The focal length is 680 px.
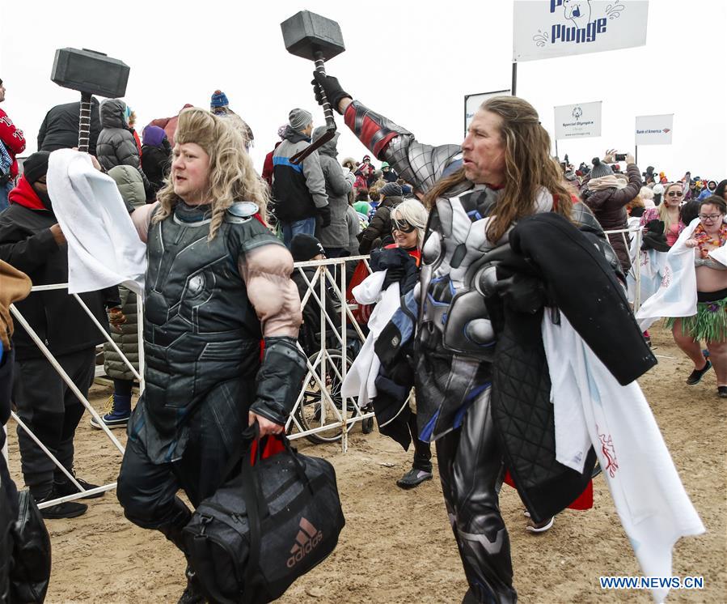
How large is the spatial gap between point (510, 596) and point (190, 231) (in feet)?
6.08

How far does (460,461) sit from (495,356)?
0.47 metres

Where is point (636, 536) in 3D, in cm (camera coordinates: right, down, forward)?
(94, 80, 232)

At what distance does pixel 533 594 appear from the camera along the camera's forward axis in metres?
3.19

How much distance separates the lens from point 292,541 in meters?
2.34

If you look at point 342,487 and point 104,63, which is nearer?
point 104,63

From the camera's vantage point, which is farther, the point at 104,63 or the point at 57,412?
the point at 57,412

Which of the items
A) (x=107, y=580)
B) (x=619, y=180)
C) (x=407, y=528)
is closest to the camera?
(x=107, y=580)

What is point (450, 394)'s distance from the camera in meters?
2.61

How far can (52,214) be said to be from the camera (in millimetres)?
3889

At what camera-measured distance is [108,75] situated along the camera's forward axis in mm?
2627

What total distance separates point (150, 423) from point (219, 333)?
463 mm

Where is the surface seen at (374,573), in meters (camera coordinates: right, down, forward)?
(0.06, 1.36, 3.38)

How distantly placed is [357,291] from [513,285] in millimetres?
2263

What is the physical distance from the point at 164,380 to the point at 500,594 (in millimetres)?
1513

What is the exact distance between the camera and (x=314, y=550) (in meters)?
2.43

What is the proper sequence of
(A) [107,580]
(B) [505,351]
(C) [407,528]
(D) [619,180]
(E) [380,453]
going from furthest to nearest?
(D) [619,180], (E) [380,453], (C) [407,528], (A) [107,580], (B) [505,351]

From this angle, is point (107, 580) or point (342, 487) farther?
point (342, 487)

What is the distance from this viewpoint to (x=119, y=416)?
554cm

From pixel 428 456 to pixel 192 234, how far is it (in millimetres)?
2677

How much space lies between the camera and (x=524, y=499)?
2.34 metres

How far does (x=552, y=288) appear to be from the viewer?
2209mm

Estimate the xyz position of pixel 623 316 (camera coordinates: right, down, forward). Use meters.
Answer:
(0.83, 0.05, 2.16)
